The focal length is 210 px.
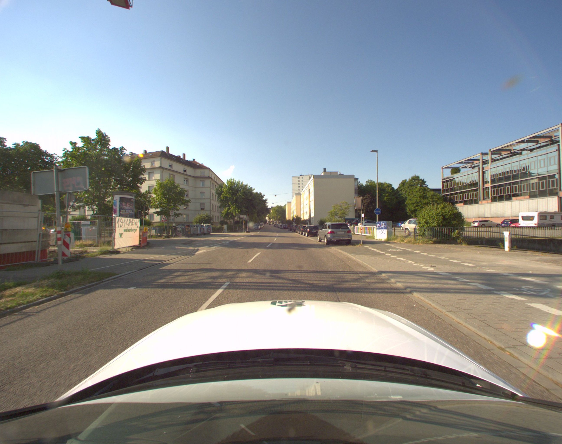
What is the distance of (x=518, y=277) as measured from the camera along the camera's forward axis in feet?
18.8

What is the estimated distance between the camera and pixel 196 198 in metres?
55.0

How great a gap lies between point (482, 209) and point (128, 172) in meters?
66.0

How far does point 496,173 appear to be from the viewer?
44.8 meters

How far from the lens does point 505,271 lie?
6608 millimetres

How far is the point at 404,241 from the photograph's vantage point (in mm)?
15429

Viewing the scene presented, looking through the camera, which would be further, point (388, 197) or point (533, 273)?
point (388, 197)

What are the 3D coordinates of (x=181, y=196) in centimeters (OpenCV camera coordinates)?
(-1450, -330, 2949)

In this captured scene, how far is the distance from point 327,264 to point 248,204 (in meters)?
38.2

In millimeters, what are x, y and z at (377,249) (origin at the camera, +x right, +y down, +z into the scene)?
(5485, 1697, 12426)

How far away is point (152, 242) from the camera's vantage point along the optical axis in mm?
21395

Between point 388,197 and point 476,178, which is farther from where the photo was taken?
point 388,197

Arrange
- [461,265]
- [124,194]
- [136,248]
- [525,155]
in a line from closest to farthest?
[461,265]
[136,248]
[124,194]
[525,155]

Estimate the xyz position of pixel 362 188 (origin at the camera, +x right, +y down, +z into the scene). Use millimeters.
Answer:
(25176, -10452, 68282)

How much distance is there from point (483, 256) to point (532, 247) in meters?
9.97

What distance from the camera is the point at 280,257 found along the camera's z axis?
9.92m

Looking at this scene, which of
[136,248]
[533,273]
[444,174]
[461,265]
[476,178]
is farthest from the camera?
[444,174]

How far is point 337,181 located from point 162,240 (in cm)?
5094

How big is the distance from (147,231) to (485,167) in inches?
2602

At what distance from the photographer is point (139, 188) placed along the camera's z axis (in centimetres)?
1911

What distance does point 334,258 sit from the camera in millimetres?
9754

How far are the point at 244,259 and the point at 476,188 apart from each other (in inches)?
2450

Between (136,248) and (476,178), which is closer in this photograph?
(136,248)
